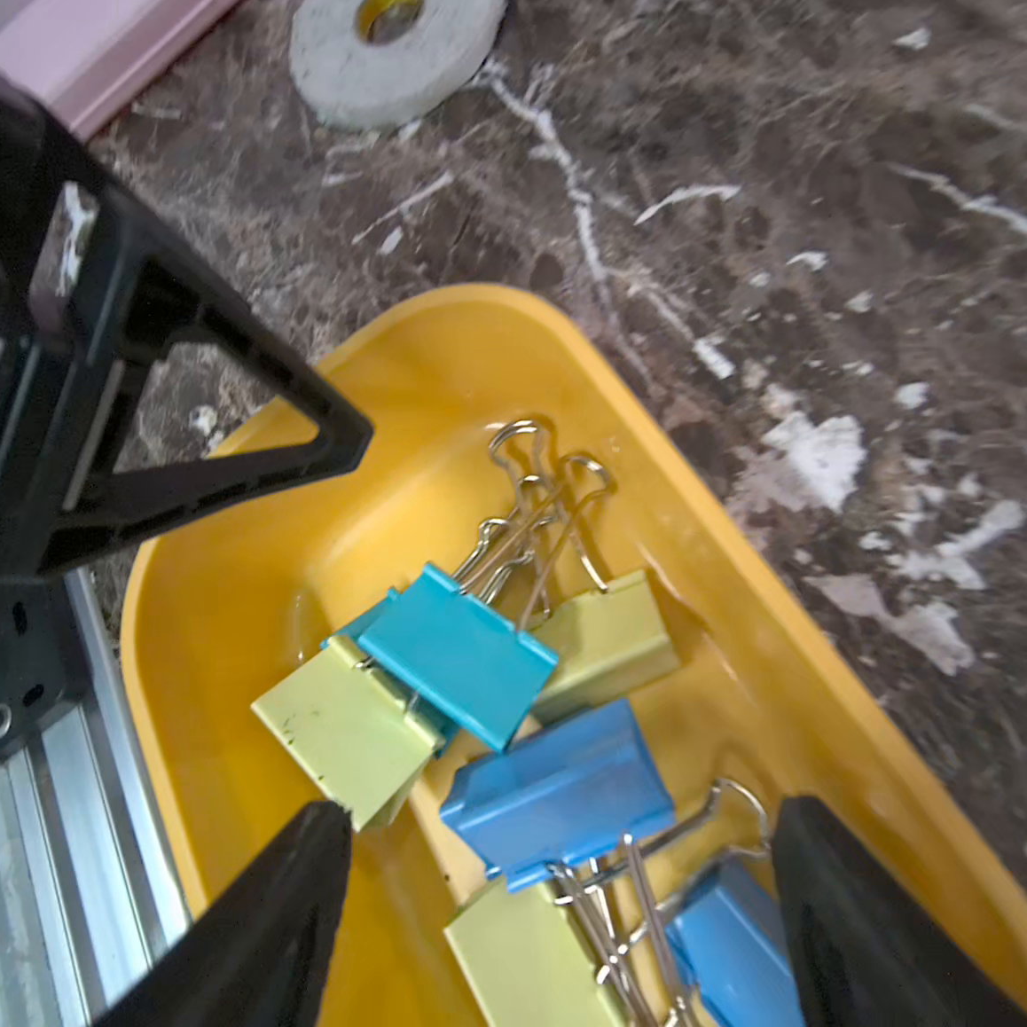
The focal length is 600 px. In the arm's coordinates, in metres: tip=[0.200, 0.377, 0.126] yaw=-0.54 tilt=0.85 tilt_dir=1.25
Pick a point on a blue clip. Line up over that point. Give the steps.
Blue clip: pixel (556, 794)
Where the gripper would land: (612, 799)
Error right in the image ~ -0.014 m
Error up in the image ~ 0.001 m
Image right, in the arm's axes = (cos(yaw), sin(yaw)) = (cos(-0.54), sin(-0.54)) = (0.858, -0.514)
Image up, in the arm's axes = (-sin(yaw), cos(yaw)) = (0.514, 0.858)
Move = error right * image right + error up * image up = -0.014 * (0.858, -0.514) + 0.001 * (0.514, 0.858) = (-0.011, 0.008) m
Goal = tip + move = (0.200, 0.377) + (-0.011, 0.008) = (0.189, 0.385) m
Length of the move = sqrt((-0.011)**2 + 0.008**2) = 0.014 m
Lined up to begin with (within 0.02 m)? 0.014 < 0.02, so yes
